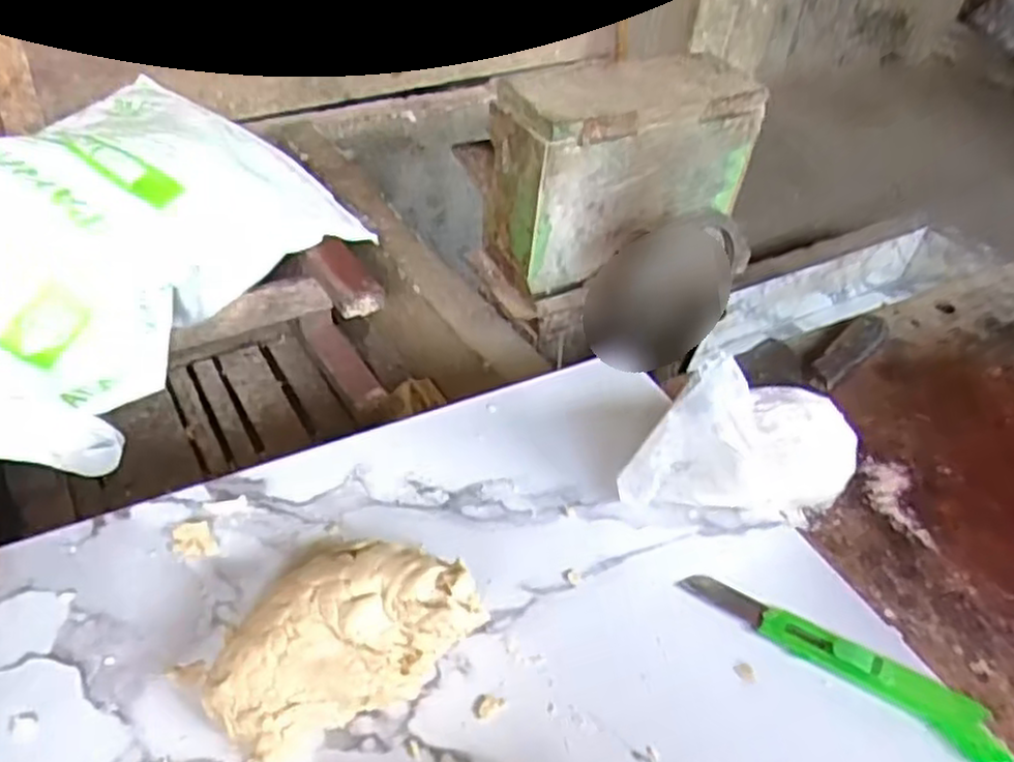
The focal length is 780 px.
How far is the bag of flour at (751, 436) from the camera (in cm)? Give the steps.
Edge pixels: (620, 473), (855, 472)
Physical span ≈ 15.7 cm
Span in the image = √((855 - 620)² + (473 - 472)²) = 235 px
Distance = focal length · physical span / span in the image = 780 · 15.7 / 235 = 52.1 cm
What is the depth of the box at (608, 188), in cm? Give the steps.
Edge pixels: (489, 112), (766, 112)
Physical span ≈ 37.1 cm
Span in the image = 766 - 489 = 277 px
Distance = focal length · physical span / span in the image = 780 · 37.1 / 277 = 104.5 cm
